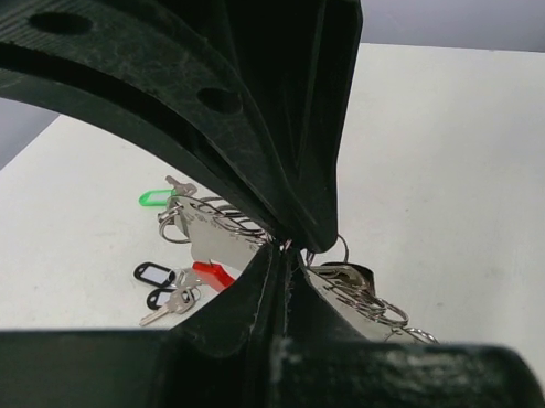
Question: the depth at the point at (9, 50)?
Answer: 0.075 m

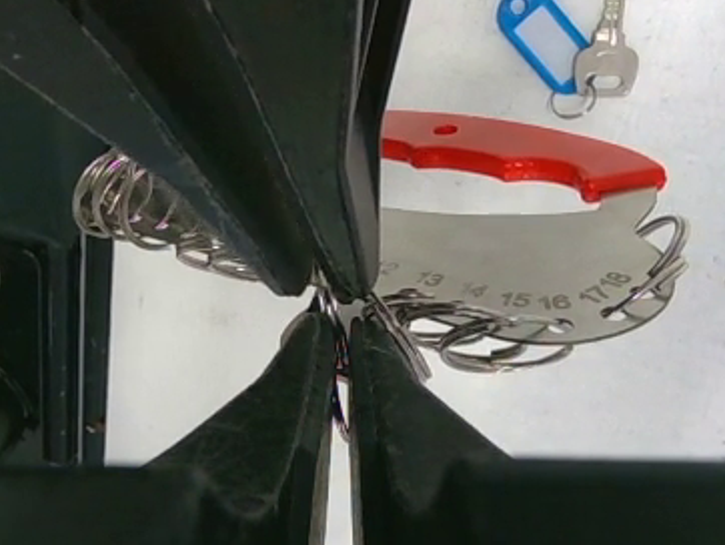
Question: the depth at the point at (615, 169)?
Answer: 0.175 m

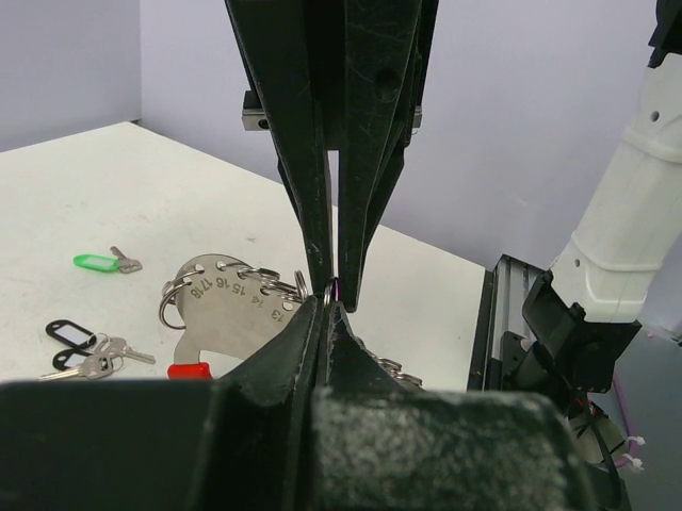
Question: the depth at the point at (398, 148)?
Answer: 0.182 m

